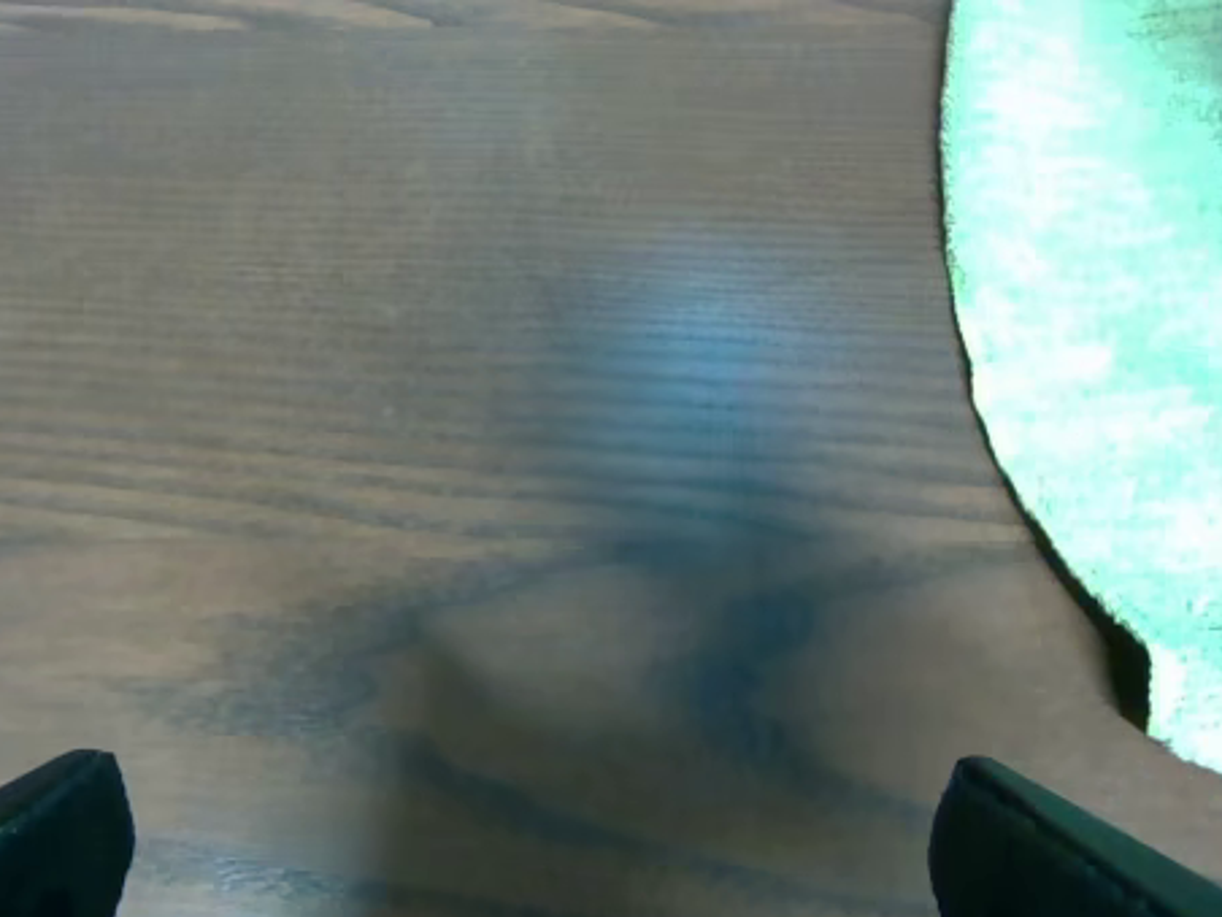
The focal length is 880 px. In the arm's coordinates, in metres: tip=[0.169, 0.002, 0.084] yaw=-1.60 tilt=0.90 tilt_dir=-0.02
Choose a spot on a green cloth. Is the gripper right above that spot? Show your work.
Green cloth: at (1161, 123)
Spot straight below the gripper: (523, 850)
Gap right in the image ≈ 0.188 m
Gap up in the image ≈ 0.201 m
Image right, in the arm's axes = (cos(yaw), sin(yaw)) = (cos(-1.60), sin(-1.60)) = (-0.029, -1.000)
Image up, in the arm's axes = (-sin(yaw), cos(yaw)) = (1.000, -0.029)
Move = gap right × image right + gap up × image up = 0.188 × (-0.029, -1.000) + 0.201 × (1.000, -0.029) = (0.196, -0.194) m
Goal = tip + move = (0.169, 0.002) + (0.196, -0.194) = (0.365, -0.192) m
Length of the move = √(0.196² + (-0.194)²) = 0.276 m
Lined up (within 0.02 m)? 0.276 ≥ 0.02, so no
